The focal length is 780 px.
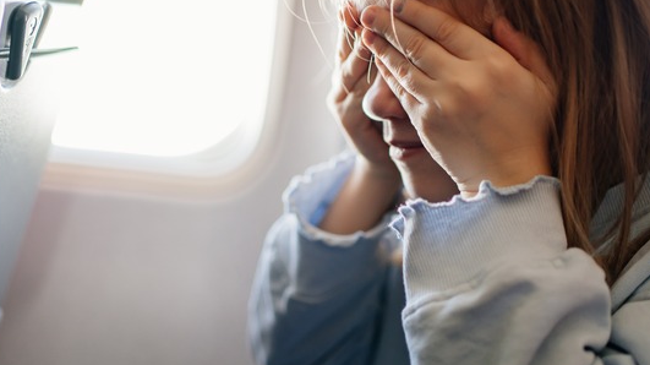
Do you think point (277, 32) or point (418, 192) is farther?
point (277, 32)

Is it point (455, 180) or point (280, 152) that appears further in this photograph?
point (280, 152)

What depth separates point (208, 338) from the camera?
1.04 m

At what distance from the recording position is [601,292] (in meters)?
0.52

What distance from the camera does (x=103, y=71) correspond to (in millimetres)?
1055

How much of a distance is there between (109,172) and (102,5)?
0.22 metres

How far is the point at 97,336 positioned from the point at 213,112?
336 millimetres

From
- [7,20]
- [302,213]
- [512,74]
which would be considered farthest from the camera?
[302,213]

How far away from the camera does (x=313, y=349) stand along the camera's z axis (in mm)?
870

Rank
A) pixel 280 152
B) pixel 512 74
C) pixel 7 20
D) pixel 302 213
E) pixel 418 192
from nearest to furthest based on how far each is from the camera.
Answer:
pixel 7 20, pixel 512 74, pixel 418 192, pixel 302 213, pixel 280 152

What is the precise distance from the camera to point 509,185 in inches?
22.3

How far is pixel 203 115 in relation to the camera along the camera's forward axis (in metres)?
1.05

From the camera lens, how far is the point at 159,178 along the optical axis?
101cm

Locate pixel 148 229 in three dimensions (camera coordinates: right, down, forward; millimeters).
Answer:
(-231, 62, 1020)

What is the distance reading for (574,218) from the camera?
575mm

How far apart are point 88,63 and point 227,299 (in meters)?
0.37

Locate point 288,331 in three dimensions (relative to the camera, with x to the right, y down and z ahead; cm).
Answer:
(-4, 16, 86)

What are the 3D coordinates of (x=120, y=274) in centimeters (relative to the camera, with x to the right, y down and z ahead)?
(-27, 12, 103)

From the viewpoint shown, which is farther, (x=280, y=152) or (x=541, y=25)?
(x=280, y=152)

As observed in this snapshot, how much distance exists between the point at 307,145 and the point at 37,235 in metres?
0.37

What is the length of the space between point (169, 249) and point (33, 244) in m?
0.18

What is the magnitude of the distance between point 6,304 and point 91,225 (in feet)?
0.50

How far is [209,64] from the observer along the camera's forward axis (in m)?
1.05
